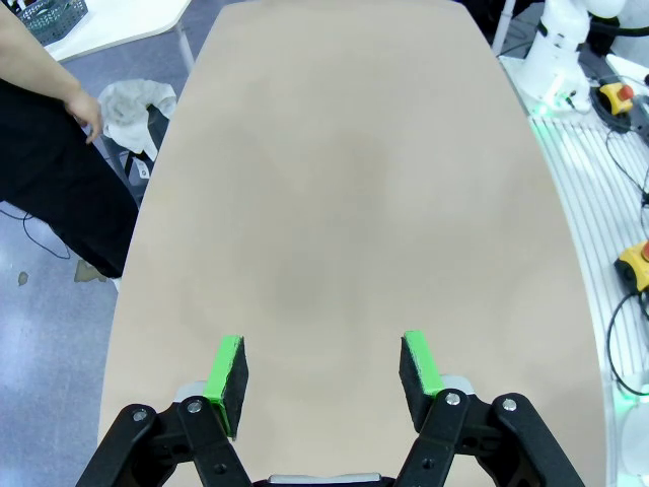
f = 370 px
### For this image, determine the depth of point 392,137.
0.510 m.

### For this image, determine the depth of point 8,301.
1.380 m.

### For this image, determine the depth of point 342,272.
0.419 m.

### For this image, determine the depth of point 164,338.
0.390 m.

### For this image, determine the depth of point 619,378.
0.442 m.

